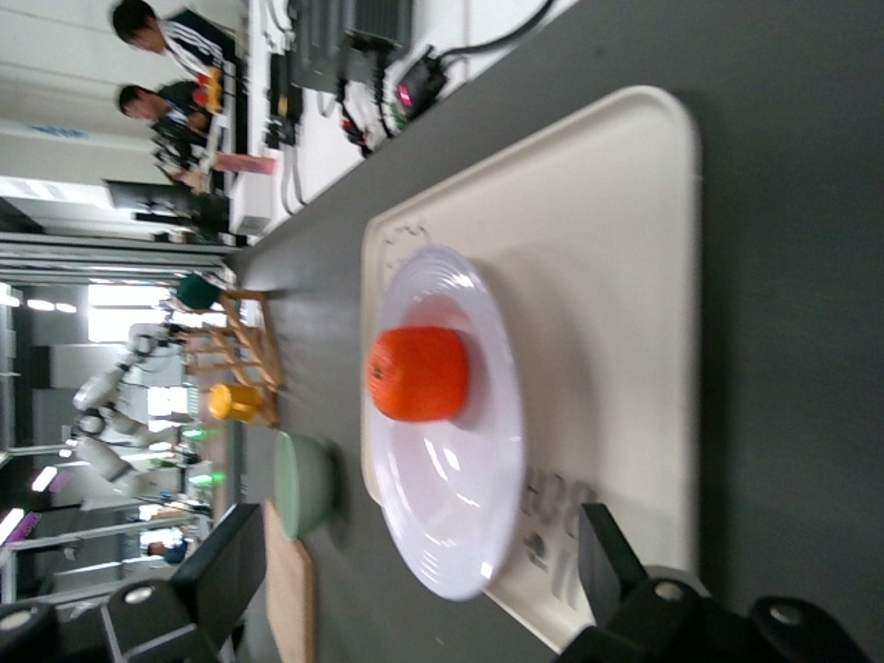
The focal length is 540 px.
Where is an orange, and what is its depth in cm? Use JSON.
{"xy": [416, 372], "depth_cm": 33.9}
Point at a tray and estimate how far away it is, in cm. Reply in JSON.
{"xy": [608, 290], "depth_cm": 25.3}
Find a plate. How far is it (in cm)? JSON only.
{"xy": [470, 513], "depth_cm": 35.8}
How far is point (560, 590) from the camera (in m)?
0.28
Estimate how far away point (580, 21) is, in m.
0.27
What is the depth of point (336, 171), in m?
0.70
